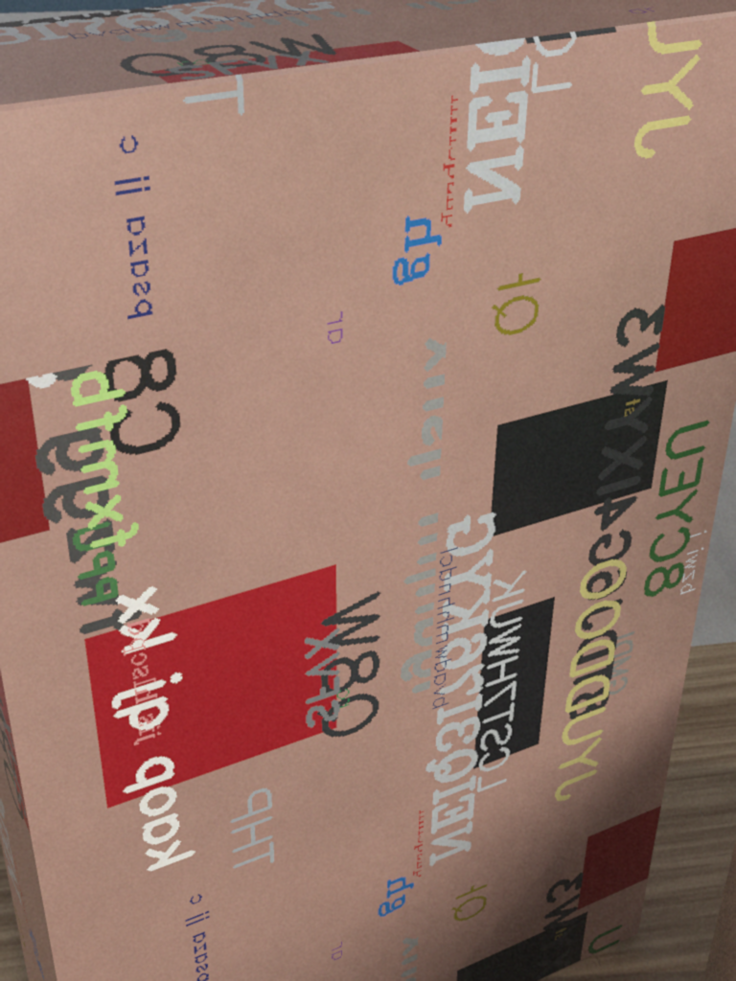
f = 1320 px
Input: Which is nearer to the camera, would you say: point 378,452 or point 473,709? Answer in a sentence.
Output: In the comparison between point 378,452 and point 473,709, the closer to the camera is point 378,452.
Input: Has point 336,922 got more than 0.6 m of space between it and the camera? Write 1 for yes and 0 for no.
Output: 0
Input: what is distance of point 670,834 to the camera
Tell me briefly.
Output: The picture puts point 670,834 at a depth of 0.471 m.
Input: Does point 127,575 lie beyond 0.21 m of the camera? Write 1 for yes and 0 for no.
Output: 1
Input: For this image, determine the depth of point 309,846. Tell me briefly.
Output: Point 309,846 lies at roughly 0.332 m from the camera.
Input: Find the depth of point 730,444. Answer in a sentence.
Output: Relative to the camera, point 730,444 sits at a depth of 1.992 m.
